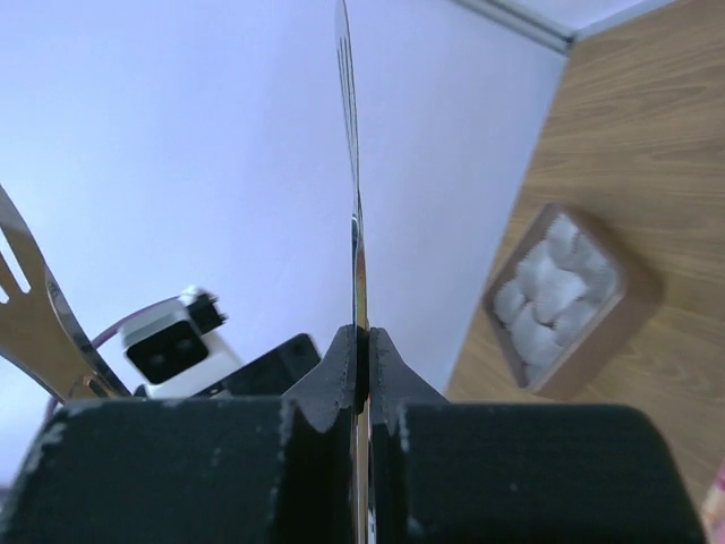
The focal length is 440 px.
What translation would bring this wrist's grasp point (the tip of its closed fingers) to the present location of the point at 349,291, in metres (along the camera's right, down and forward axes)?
(-0.031, 0.013, 0.639)

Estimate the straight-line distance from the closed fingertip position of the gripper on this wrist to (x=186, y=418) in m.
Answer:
0.12

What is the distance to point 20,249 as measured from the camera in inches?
6.15

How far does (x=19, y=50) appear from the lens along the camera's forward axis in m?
0.59

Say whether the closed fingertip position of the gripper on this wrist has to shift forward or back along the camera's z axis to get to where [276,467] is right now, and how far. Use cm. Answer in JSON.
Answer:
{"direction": "back", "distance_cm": 11.8}

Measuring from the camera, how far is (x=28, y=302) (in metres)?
0.16

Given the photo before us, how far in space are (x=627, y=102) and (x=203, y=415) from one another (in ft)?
2.20

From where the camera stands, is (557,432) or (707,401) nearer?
(557,432)

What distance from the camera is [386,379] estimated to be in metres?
0.09

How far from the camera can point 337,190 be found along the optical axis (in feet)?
2.43

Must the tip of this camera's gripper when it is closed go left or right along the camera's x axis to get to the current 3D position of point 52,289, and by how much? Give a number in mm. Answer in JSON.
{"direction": "left", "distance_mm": 120}

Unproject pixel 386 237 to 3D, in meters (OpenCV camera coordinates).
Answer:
(0.034, -0.066, 0.778)

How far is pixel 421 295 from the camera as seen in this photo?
81.8cm

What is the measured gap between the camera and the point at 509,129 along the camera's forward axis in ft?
2.55

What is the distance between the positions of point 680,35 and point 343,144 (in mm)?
462

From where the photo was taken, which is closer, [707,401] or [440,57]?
[707,401]

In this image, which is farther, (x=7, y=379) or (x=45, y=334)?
(x=7, y=379)

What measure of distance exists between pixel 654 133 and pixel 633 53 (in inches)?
5.70

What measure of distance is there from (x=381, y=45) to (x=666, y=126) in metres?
0.43

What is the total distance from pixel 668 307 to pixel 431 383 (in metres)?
0.44

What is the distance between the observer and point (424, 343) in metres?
0.84

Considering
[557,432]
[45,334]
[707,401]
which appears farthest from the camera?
[707,401]

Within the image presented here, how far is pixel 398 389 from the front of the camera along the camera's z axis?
0.08 meters

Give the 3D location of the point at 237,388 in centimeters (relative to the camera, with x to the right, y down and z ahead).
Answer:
(-8.3, 7.2, 28.1)

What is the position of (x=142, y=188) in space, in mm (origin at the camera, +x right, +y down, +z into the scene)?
(-346, -133, 675)

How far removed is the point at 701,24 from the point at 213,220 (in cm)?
68.4

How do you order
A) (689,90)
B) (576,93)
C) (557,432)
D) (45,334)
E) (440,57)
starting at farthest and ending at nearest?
1. (440,57)
2. (576,93)
3. (689,90)
4. (45,334)
5. (557,432)
